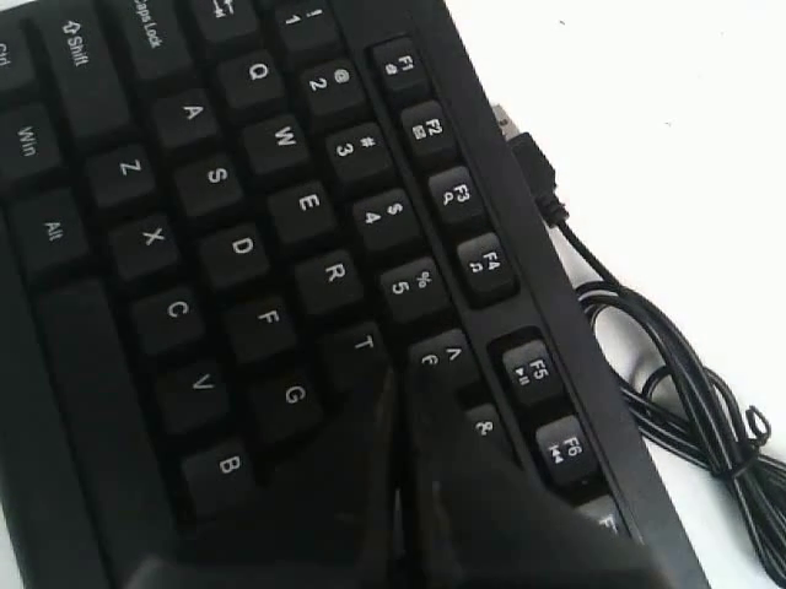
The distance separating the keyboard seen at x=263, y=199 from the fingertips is seven centimetres.
